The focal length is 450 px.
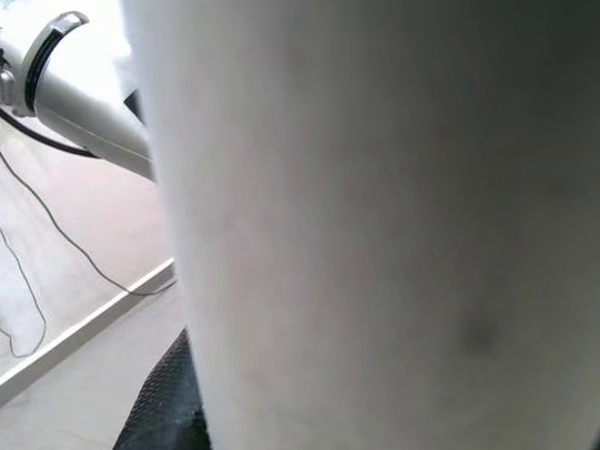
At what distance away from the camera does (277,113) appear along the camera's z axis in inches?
1.68

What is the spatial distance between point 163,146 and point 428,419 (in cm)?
4.5

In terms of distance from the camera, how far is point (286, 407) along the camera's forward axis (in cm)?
5.5

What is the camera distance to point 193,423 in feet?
0.206

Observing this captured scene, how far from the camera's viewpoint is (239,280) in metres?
0.051

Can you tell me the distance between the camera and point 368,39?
0.039 meters

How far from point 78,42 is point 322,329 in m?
0.255

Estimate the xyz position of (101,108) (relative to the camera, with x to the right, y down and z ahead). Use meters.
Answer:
(-0.107, -0.063, 0.243)

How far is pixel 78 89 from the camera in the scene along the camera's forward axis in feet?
0.793

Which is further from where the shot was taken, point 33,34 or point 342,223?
point 33,34

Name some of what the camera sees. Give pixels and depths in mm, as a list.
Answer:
- leg (396, 231): 44 mm

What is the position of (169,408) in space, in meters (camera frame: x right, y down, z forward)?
(-0.019, 0.026, 0.064)

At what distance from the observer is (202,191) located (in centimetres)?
5.0

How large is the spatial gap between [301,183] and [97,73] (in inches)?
9.38

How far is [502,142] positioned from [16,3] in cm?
28.7

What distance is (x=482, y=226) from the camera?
44 mm

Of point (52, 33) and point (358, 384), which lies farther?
point (52, 33)
